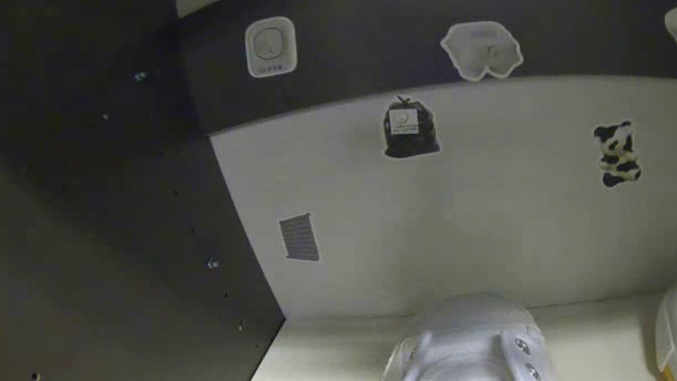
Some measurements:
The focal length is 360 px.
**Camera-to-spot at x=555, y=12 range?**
160 millimeters

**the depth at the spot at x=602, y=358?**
169 millimeters

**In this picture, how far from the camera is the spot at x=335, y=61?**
213 millimeters

